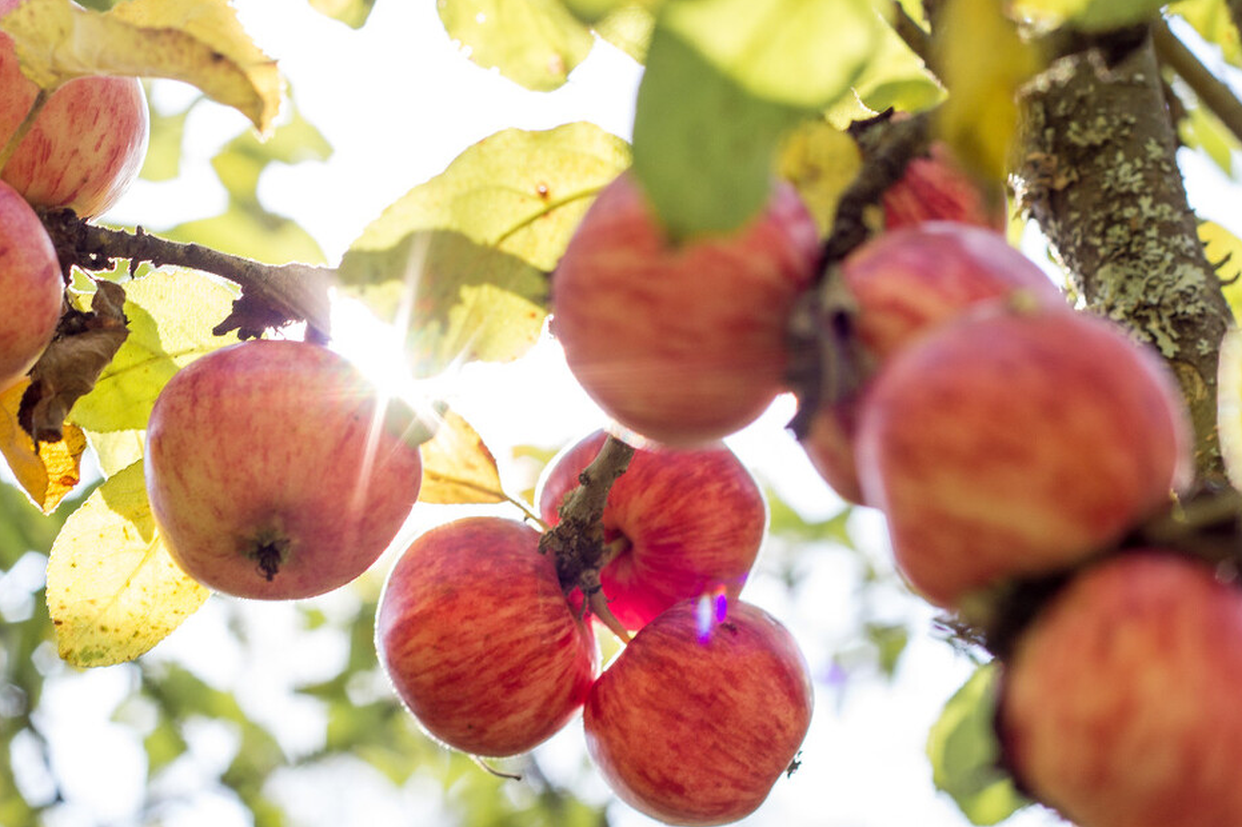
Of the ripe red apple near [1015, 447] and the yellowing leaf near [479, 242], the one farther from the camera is the yellowing leaf.
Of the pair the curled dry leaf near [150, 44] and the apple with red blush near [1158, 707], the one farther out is the curled dry leaf.
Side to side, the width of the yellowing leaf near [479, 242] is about 4.9 cm.
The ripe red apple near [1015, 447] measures 6.0 cm across.
